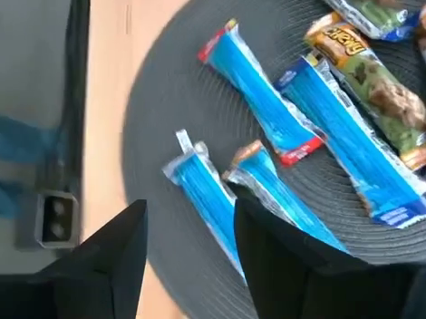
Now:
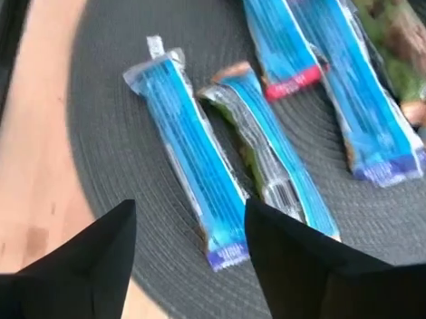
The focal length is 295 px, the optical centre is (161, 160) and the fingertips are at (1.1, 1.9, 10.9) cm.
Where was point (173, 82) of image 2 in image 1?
[201, 172]
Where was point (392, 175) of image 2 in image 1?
[408, 217]
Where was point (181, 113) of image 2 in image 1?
[212, 197]
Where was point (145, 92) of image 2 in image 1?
[181, 184]
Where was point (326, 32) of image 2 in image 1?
[318, 105]
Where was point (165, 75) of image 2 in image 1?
[194, 168]
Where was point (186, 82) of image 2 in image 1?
[212, 171]
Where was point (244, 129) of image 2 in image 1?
[264, 202]
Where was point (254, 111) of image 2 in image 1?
[268, 188]
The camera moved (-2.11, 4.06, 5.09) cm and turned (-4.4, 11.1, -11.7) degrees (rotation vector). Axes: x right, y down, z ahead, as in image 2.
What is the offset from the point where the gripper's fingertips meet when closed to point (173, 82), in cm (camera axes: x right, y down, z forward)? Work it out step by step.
Same point in image 1: (201, 172)
Lens distortion: small
With the camera's turn undone = (201, 172) rotated by (4.4, -11.1, 11.7) degrees = (143, 151)
Shift in y = 151 - 82 = 69 px
Pixels from centre = 151 - 160 = -9 px
Depth = (focal length · move down - pixels from centre · move ahead) / shift = (295 · 4.06 - (-9) · 5.09) / 69 = (1197.7 - (-45.81)) / 69 = 1243.51 / 69 = 18.0 cm
Right of the camera = (x - centre x) · depth / focal length = (173 - 161) · 18.0 / 295 = 0.7 cm
Down from the camera = (y - centre y) · depth / focal length = (82 - 160) · 18.0 / 295 = -4.8 cm
Offset = (right, down, depth) - fingertips = (0.7, -4.8, 18.0) - (1.1, 1.9, 10.9) = (-0.4, -6.7, 7.1) cm
Between the fingers? no
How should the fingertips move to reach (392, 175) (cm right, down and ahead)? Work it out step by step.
Same point in image 1: (408, 217)
Lens distortion: small
With the camera's turn undone = (408, 217) rotated by (4.4, -11.1, 11.7) degrees = (309, 225)
Shift in x = 309 - 392 = -83 px
Pixels from centre = 309 - 161 = 148 px
Depth = (focal length · move right - pixels from centre · move ahead) / shift = (295 · (-2.11) - 148 · 5.09) / (-83) = (-622.45 - 753.32) / (-83) = -1375.77 / (-83) = 16.6 cm
Right of the camera ≈ 13.2 cm
Down from the camera ≈ 0.9 cm
Offset = (right, down, depth) - fingertips = (13.2, 0.9, 16.6) - (1.1, 1.9, 10.9) = (12.1, -1.0, 5.7) cm
Between the fingers? no
